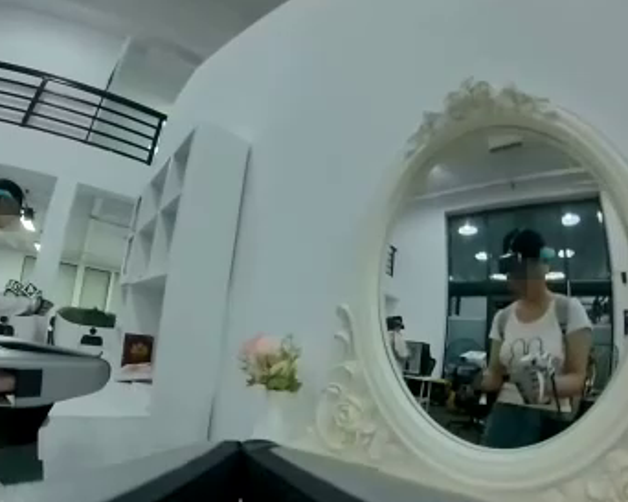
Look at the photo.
range to the point at (248,241) ... 101 centimetres.
dist the point at (333,499) to the point at (219,219) ... 107 centimetres.
the point at (144,344) z-depth ... 127 centimetres.
the point at (333,499) depth ... 6 centimetres.
distance the point at (54,140) to the point at (144,344) ... 288 centimetres.
